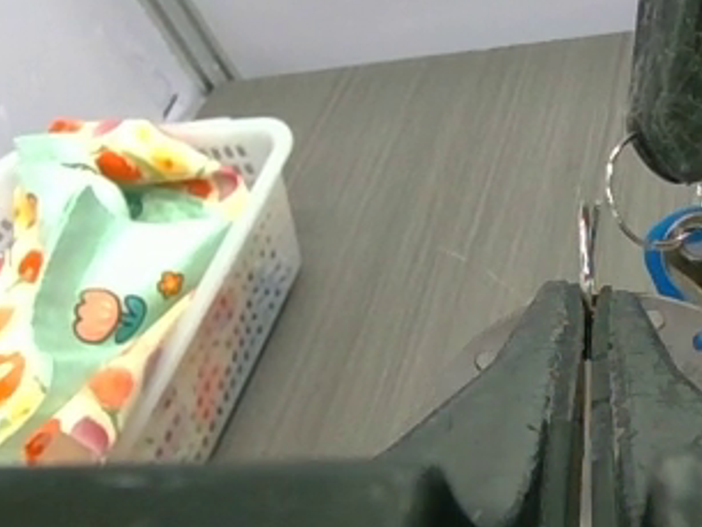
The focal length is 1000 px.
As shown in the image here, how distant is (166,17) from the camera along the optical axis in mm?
966

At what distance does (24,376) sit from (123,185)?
13.6 centimetres

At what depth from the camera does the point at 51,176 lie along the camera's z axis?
70.4 cm

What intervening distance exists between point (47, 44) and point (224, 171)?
25.5cm

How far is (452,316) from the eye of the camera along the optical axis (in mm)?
650

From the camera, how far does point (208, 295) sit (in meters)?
0.60

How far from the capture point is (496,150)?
749 mm

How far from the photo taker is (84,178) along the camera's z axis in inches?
25.70

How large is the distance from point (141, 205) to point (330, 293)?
0.451ft

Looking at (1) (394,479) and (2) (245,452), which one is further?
(2) (245,452)

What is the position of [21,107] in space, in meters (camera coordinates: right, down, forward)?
(-0.248, -0.124, 0.852)

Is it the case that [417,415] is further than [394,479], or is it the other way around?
[417,415]

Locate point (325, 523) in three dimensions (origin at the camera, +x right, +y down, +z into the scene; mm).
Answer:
(-1, 9, 36)

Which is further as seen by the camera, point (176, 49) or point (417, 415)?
point (176, 49)

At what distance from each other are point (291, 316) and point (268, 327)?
2.1cm

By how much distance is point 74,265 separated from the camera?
0.60 m

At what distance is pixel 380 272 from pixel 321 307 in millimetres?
46

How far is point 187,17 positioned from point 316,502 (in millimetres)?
977

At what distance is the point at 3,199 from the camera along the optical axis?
80.2 centimetres

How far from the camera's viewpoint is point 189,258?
0.62m

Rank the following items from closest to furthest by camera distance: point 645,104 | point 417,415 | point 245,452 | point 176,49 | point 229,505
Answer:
point 229,505 → point 645,104 → point 417,415 → point 245,452 → point 176,49

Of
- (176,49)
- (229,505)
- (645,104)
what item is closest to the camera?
(229,505)

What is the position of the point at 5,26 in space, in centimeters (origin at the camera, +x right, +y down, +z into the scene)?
(-25.7, -18.5, 83.9)
